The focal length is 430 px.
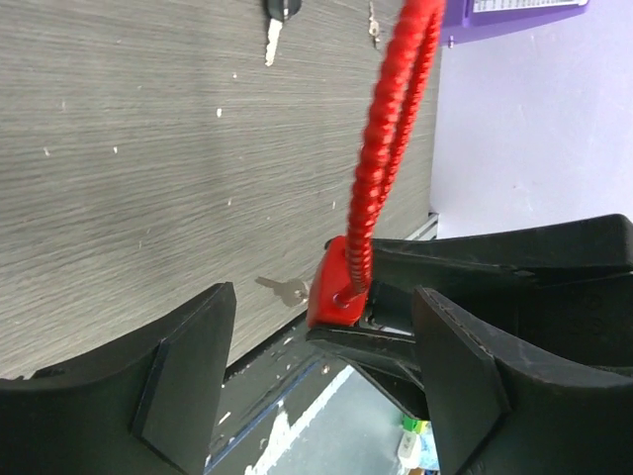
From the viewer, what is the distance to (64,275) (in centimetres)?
21.3

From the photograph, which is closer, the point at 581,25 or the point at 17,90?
the point at 17,90

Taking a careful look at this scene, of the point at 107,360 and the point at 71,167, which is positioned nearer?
the point at 107,360

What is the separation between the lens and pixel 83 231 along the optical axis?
218 millimetres

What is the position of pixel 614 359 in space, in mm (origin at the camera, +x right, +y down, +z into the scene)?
(110, 45, 152)

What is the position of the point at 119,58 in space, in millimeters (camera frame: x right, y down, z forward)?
(-101, -91, 220)

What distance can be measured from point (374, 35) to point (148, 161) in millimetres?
322

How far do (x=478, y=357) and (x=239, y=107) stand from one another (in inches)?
10.33

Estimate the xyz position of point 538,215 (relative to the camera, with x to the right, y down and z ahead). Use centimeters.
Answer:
(38.3, -3.8, 72.2)

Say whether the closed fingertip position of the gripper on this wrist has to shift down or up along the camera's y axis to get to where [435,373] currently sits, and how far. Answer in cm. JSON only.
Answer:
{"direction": "down", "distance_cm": 1.8}

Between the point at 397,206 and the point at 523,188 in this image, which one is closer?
the point at 397,206

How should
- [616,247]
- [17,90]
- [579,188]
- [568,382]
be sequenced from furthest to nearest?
[579,188] > [17,90] > [616,247] > [568,382]

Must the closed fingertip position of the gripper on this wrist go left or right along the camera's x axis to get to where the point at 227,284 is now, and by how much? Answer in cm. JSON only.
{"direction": "left", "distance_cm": 3.0}

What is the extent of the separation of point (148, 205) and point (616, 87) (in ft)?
2.253

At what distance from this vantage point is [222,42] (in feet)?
0.910

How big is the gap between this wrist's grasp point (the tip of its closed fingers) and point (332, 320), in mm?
21

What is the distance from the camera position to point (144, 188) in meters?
0.245

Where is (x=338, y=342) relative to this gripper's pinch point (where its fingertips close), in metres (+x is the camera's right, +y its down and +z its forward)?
(0.007, 0.023, 0.018)

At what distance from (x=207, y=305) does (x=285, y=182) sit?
10.12 inches

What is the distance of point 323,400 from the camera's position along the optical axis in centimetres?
49.4

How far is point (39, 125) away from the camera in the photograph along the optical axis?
7.57 inches

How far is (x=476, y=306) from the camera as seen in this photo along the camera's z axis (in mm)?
202

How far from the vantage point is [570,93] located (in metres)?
0.646

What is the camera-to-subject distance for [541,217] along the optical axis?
720 mm

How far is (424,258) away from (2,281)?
0.184 m

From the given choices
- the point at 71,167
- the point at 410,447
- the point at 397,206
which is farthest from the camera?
the point at 410,447

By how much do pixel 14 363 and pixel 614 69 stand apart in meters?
0.774
